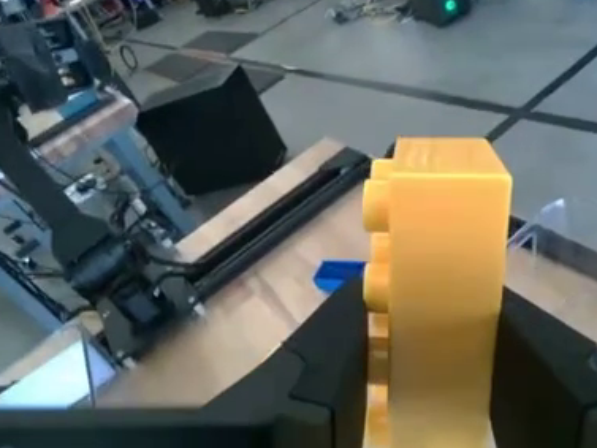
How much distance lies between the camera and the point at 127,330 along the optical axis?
707 millimetres

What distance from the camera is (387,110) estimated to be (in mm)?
2882

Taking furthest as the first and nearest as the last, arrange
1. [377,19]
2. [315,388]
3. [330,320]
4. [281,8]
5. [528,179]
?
[281,8]
[377,19]
[528,179]
[330,320]
[315,388]

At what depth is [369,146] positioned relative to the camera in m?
2.64

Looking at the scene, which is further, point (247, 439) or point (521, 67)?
point (521, 67)

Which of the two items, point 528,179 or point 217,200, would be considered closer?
point 528,179

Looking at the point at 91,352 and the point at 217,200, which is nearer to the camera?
the point at 91,352

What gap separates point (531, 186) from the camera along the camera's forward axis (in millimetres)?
1854

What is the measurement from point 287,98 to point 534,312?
368.5 cm

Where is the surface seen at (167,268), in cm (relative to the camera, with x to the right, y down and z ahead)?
(-17.7, 6.1, 73.8)

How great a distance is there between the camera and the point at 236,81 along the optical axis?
257.4cm

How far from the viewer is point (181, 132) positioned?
2.69m

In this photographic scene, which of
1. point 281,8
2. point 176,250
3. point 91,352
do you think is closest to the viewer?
point 91,352

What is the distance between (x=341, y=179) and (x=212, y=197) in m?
2.16

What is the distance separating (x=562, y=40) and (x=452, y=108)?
769 mm

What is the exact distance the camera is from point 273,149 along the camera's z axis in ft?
9.17

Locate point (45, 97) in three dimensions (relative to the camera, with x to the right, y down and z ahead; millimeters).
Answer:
(-192, -98, 425)

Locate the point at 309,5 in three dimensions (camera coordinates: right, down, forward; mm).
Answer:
(127, -2229, 5258)

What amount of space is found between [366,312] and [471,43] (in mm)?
3380

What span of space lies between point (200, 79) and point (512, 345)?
2.73 m

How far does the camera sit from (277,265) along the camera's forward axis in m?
0.71

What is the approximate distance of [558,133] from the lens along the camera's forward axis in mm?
2026

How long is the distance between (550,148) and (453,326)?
216.6 centimetres
